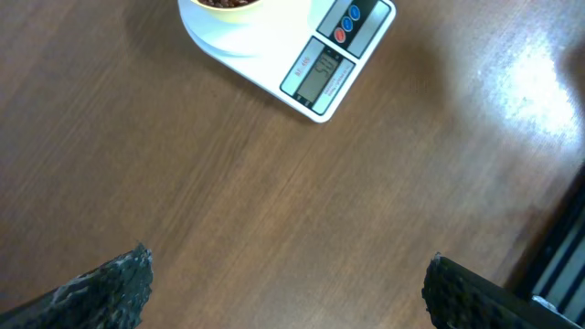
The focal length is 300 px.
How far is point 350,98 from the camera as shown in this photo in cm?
32.8

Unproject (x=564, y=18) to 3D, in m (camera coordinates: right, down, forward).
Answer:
(0.295, -0.159, 0.320)

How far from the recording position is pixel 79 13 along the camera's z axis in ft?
1.166

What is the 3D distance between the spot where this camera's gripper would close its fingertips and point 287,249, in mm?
233

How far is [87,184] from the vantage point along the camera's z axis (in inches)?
13.39

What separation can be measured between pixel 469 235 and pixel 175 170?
32.6 centimetres

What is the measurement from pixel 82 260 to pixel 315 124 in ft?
1.001

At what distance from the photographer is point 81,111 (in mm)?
347

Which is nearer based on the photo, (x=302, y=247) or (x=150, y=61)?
(x=302, y=247)

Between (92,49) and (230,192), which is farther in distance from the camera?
(92,49)

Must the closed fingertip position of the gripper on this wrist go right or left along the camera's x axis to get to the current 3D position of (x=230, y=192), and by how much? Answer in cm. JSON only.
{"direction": "left", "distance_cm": 6.8}

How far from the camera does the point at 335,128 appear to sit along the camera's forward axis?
327 mm

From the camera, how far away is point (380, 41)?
0.330 m

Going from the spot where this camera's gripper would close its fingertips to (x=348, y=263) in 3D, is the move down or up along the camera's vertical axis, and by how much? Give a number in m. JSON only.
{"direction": "down", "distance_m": 0.072}

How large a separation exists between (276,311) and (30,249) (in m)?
0.292

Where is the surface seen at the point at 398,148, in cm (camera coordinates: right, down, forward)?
(11.4, -1.8, 32.1)

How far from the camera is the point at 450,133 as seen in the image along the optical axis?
31.9 centimetres

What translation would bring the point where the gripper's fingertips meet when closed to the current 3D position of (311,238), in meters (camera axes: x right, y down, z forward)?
(0.021, 0.045, 0.225)

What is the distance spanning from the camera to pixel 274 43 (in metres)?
0.311

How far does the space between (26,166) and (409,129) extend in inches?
17.45

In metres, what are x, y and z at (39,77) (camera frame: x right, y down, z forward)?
(-0.304, -0.105, 0.353)

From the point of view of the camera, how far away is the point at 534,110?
0.316 m

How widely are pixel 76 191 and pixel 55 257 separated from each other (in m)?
0.078

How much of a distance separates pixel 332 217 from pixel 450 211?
0.125 meters

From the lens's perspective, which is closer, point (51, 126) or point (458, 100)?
point (458, 100)
